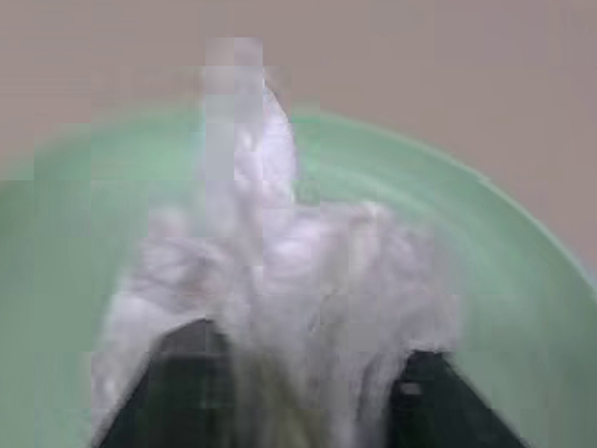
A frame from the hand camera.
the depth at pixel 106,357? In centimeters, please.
10.1 cm

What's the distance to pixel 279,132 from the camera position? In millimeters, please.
107 mm

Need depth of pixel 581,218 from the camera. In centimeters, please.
28.3 cm

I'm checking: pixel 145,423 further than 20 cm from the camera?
no

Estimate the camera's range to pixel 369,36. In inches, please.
13.8 in

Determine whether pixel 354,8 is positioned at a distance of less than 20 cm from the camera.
no

